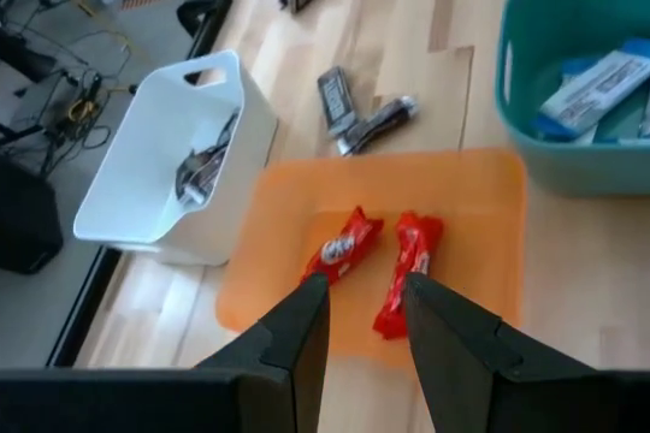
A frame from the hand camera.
to line up with the red candy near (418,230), should the gripper go left or right?
Answer:
Right
Would 73 mm of travel straight ahead put the fingertips further forward than the orange tray near (464,187)?
Answer:
No
Is the orange tray near (464,187) placed to the left of the hand?
Answer:
No
